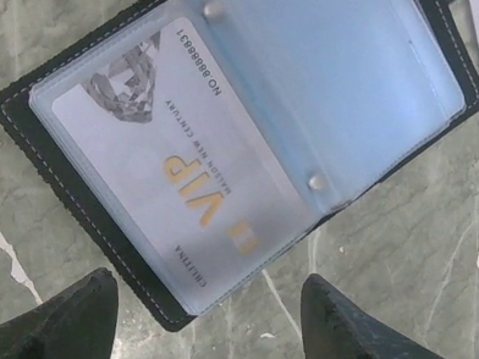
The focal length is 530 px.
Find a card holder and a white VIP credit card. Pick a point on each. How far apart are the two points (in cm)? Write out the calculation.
Card holder: pixel (240, 105), depth ~ 18.4 cm
White VIP credit card: pixel (149, 125), depth ~ 17.6 cm
Difference in the image plane ~ 3.1 cm
Depth difference = 18.4 - 17.6 = 0.8 cm
Total distance = sqrt(difference in the image plane**2 + depth difference**2) = sqrt(3.1**2 + 0.8**2) = 3.2 cm
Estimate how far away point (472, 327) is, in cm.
23.7
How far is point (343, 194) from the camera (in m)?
0.201
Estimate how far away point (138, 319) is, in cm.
20.1
